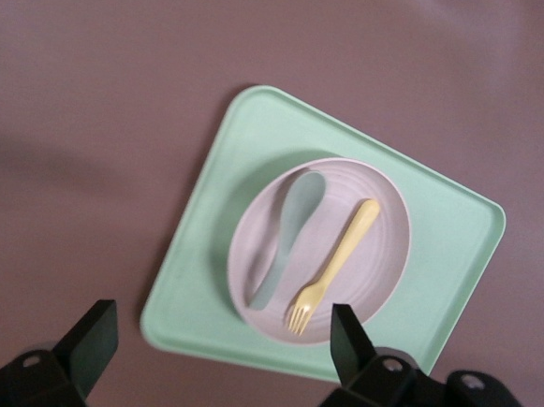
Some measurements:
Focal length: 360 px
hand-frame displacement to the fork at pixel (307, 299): 0.071 meters to the right; 0.070 meters down; 0.196 meters forward
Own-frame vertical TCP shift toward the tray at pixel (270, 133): Up
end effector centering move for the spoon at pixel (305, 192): 0.065 meters to the right; 0.041 meters up
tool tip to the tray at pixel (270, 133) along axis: 0.178 meters
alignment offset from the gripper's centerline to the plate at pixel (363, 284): 0.136 meters to the right; 0.064 meters down
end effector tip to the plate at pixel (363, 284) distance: 0.269 meters
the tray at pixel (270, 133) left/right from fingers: 0.031 meters to the right
